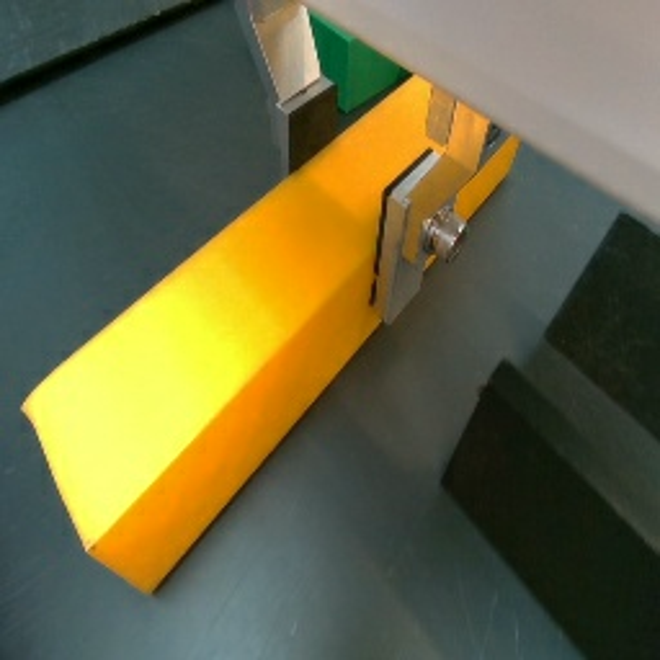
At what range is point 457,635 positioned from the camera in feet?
0.364

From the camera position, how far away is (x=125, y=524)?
0.287 feet

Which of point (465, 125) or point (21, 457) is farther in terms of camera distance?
point (21, 457)

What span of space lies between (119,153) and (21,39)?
0.088 metres

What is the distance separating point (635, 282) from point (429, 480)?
8.3 centimetres

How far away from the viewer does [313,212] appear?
0.415 ft

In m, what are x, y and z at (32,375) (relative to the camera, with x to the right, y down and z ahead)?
(-0.108, 0.012, 0.149)

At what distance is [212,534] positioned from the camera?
4.86 inches

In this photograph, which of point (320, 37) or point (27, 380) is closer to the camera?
point (27, 380)

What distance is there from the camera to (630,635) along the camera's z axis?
0.090 meters

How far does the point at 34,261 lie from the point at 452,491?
0.183 meters

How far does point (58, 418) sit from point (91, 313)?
0.077 meters

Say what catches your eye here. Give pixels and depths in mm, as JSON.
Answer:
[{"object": "bar", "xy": [233, 336], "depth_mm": 105}]

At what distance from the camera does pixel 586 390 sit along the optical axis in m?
0.137

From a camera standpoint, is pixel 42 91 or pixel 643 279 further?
pixel 42 91

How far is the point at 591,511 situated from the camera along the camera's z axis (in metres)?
0.083

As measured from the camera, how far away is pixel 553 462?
0.086 metres

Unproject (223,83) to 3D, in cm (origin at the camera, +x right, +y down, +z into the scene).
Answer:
(-5.9, -11.1, 23.7)
